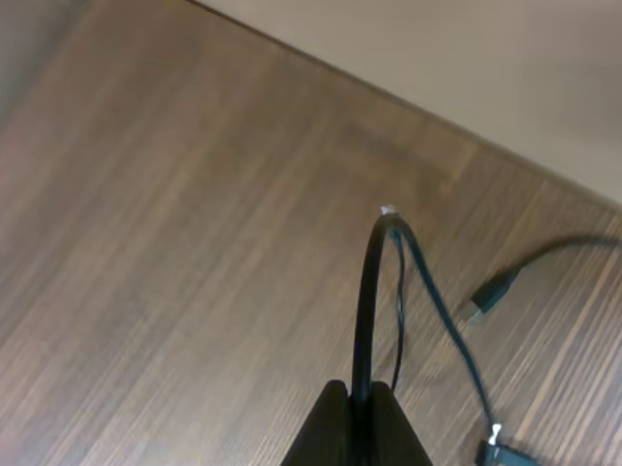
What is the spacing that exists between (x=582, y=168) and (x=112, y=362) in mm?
376

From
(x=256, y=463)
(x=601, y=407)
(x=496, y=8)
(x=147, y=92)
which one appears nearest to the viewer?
(x=496, y=8)

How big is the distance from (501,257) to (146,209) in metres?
0.29

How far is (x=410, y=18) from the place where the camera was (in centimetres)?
25.7

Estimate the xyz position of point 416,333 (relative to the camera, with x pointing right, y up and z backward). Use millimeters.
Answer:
(76, -72, -342)

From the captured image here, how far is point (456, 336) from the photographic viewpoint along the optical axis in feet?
1.10

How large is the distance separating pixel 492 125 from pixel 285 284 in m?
0.19

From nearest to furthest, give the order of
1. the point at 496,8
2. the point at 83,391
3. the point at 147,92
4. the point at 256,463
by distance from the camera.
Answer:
the point at 496,8
the point at 256,463
the point at 83,391
the point at 147,92

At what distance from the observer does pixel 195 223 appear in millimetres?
402

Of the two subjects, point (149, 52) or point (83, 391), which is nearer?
point (83, 391)

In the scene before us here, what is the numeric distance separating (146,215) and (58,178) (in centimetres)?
9.5

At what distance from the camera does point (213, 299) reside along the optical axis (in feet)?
1.26

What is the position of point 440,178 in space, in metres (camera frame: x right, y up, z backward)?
(0.098, 0.041, -0.358)

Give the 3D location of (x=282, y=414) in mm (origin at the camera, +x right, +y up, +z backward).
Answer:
(-20, -133, -356)

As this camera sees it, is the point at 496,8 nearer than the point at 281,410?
Yes

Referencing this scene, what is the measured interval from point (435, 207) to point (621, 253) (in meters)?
0.13

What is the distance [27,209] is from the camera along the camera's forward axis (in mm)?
444

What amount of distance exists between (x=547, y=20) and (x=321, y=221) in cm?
21.8

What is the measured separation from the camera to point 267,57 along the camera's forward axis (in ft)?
1.36

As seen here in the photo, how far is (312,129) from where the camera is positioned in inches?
15.38

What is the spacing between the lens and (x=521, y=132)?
30.0 cm

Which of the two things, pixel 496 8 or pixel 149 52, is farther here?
pixel 149 52

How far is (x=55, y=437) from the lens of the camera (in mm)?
398
